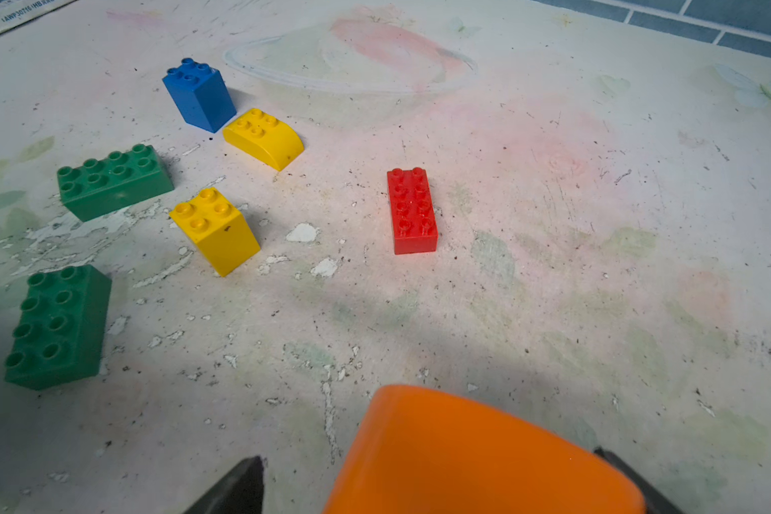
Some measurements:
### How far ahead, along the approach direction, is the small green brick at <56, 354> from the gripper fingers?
About 8.4 cm along the axis.

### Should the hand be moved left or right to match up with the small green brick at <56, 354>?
Left, no doubt.

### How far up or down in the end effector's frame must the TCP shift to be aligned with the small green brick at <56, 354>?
Move 3.2 cm down.

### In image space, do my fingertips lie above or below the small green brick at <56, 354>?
In the shot, the fingertips are below the small green brick at <56, 354>.

